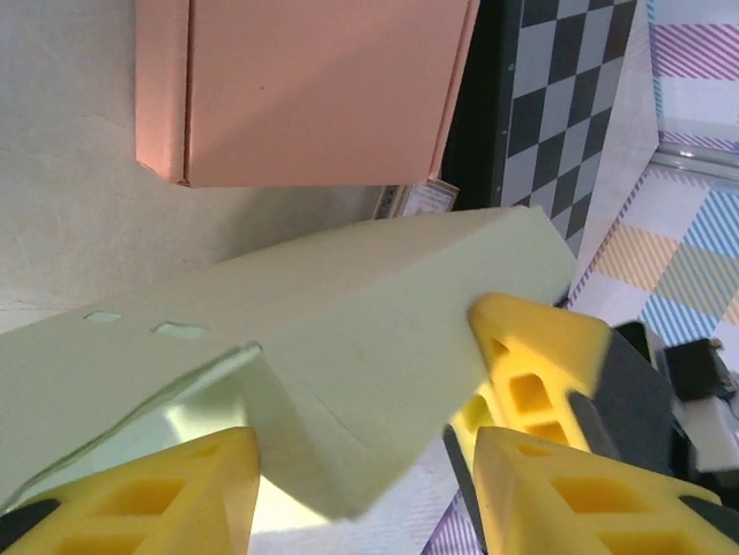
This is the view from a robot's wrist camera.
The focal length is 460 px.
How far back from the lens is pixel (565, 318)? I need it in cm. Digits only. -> 12.9
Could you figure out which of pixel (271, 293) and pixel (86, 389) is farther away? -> pixel (271, 293)
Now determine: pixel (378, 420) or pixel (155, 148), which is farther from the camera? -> pixel (155, 148)
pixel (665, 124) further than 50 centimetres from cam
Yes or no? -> yes
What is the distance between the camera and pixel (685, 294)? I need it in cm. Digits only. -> 64.3
